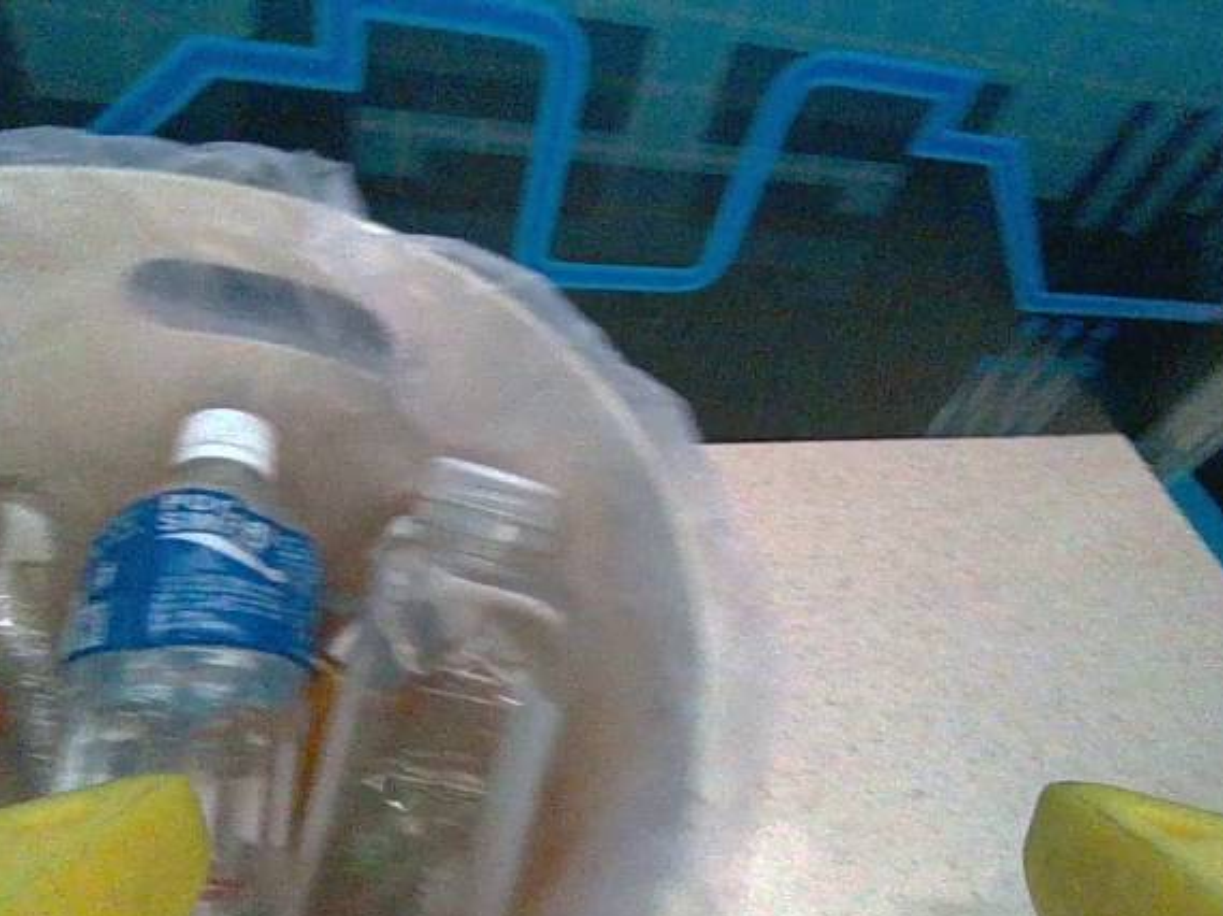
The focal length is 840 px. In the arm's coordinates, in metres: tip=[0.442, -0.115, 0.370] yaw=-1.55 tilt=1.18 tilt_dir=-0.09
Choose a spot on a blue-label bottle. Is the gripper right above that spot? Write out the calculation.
Blue-label bottle: at (194, 603)
Where the gripper would land: below the picture
Error right in the picture ~ -0.084 m
Error up in the picture ~ 0.090 m
Picture right, in the arm's axes = (cos(yaw), sin(yaw)) = (cos(-1.55), sin(-1.55)) = (0.021, -1.000)
Picture up, in the arm's axes = (-sin(yaw), cos(yaw)) = (1.000, 0.021)
Move = error right * picture right + error up * picture up = -0.084 * (0.021, -1.000) + 0.090 * (1.000, 0.021) = (0.088, 0.086) m
Goal = tip + move = (0.442, -0.115) + (0.088, 0.086) = (0.530, -0.029) m
Length of the move = sqrt(0.088**2 + 0.086**2) = 0.123 m
Lined up (within 0.02 m)? 0.123 >= 0.02, so no
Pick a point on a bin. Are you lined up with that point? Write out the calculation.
Bin: at (635, 538)
Where the gripper would land: below the picture
Error right in the picture ~ 0.024 m
Error up in the picture ~ 0.096 m
Picture right, in the arm's axes = (cos(yaw), sin(yaw)) = (cos(-1.55), sin(-1.55)) = (0.021, -1.000)
Picture up, in the arm's axes = (-sin(yaw), cos(yaw)) = (1.000, 0.021)
Move = error right * picture right + error up * picture up = 0.024 * (0.021, -1.000) + 0.096 * (1.000, 0.021) = (0.097, -0.022) m
Goal = tip + move = (0.442, -0.115) + (0.097, -0.022) = (0.539, -0.137) m
Length of the move = sqrt(0.097**2 + (-0.022)**2) = 0.099 m
Lined up (within 0.02 m)? 0.099 >= 0.02, so no
